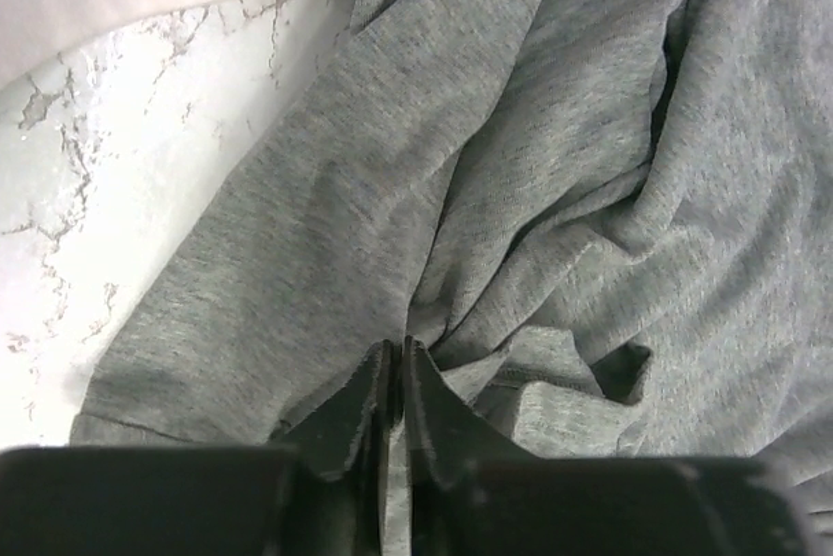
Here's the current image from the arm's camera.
### How far to the side of the end effector does the grey cloth located at x=553, y=169 lie, in inches?
right: 1.8 inches

### After going 3 inches forward, am I still short of the grey cloth located at x=553, y=169? Return a boolean.
false

